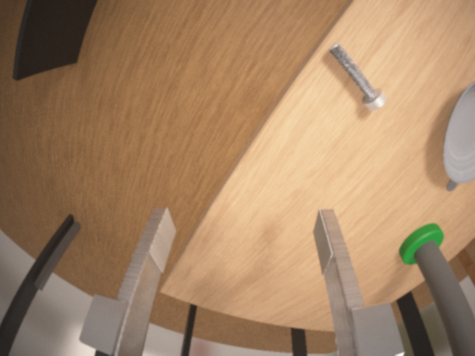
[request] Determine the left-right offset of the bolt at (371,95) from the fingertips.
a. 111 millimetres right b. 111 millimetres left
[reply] a. 111 millimetres right
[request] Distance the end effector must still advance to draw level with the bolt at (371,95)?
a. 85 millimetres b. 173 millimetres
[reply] a. 85 millimetres
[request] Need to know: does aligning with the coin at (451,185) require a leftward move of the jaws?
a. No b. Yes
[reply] a. No
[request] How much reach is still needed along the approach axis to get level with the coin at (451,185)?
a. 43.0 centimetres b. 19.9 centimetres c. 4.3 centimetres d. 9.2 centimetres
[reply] d. 9.2 centimetres
